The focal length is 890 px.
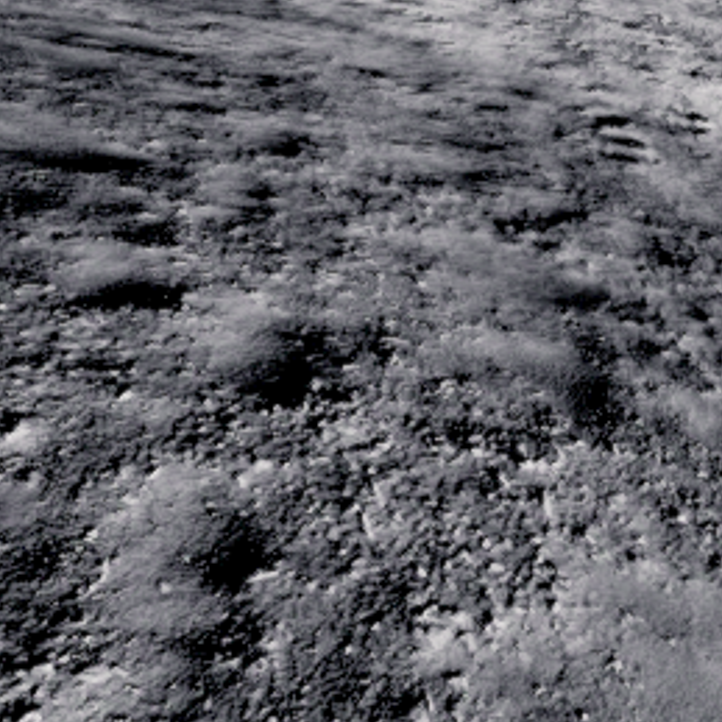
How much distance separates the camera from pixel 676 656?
408 cm

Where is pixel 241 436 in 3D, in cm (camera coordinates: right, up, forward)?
(-56, -32, 436)

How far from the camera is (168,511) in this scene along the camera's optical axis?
3.79 meters

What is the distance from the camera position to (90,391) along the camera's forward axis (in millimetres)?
4275

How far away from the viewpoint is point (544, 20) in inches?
757

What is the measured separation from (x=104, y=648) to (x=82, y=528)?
54 centimetres

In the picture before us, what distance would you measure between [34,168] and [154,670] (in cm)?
417

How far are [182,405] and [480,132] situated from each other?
8.40 meters

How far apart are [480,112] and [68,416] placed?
980 cm

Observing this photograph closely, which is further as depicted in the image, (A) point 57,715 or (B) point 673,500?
(B) point 673,500

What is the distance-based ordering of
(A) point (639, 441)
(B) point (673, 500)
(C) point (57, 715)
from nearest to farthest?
(C) point (57, 715) < (B) point (673, 500) < (A) point (639, 441)

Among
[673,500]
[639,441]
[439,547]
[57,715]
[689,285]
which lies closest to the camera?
[57,715]

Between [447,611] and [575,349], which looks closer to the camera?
[447,611]

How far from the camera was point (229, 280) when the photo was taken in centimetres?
572

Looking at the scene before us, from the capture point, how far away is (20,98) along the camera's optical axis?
729cm

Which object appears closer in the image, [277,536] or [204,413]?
[277,536]

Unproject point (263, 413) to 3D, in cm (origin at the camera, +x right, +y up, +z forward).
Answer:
(-48, -23, 458)

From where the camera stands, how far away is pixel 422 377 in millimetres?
5436

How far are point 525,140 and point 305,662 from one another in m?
9.93

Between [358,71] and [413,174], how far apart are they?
4.10 meters

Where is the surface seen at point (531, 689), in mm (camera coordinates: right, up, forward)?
(651, -1200, 3639)

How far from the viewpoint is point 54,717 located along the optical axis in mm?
2919

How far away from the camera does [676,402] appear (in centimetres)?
634
